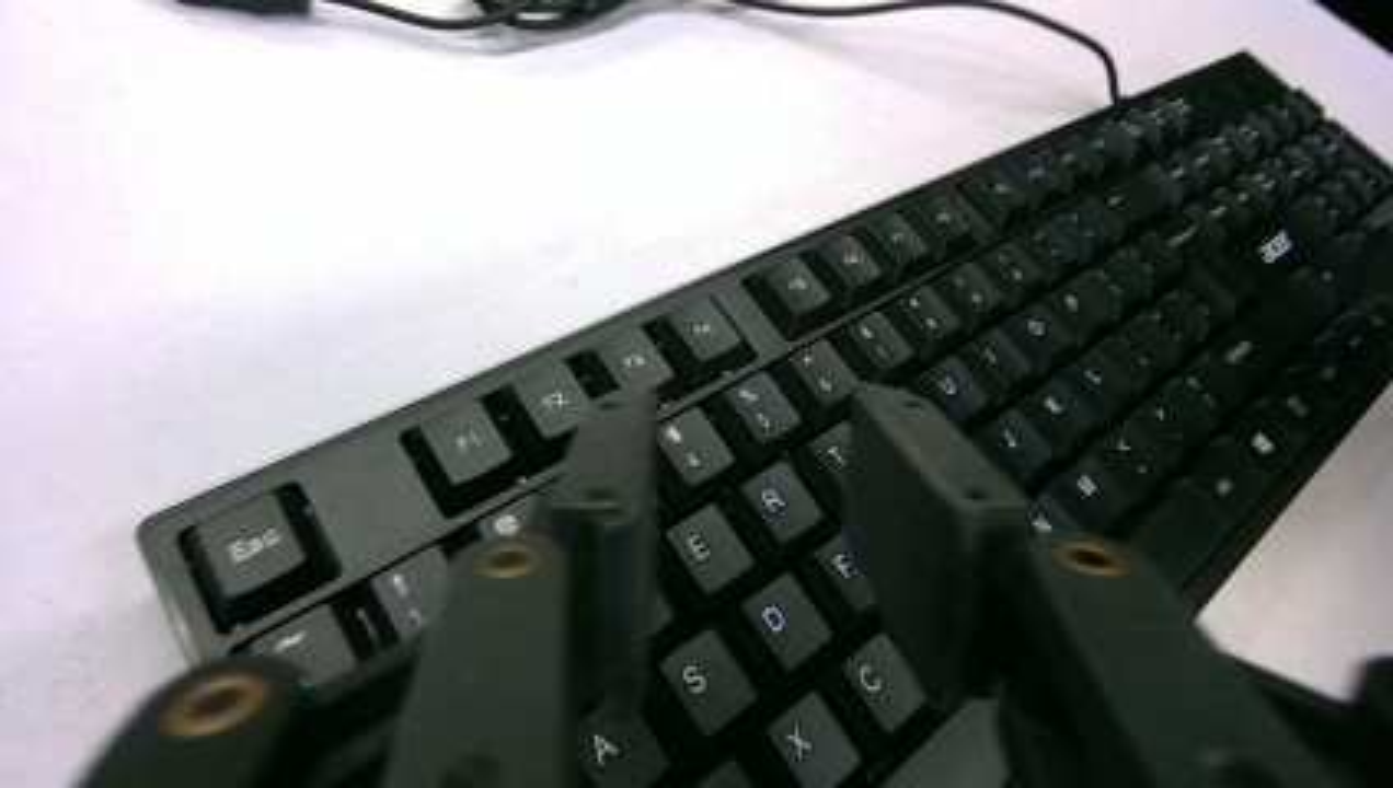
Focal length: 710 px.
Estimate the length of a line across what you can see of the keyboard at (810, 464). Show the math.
Actual span: about 10.7 cm
Endpoints: (727, 271), (930, 741)
Span in pixels = sqrt((930 - 727)^2 + (741 - 271)^2) = 512 px
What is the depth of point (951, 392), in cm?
16.5
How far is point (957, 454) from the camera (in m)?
0.080
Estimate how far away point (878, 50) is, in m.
0.272
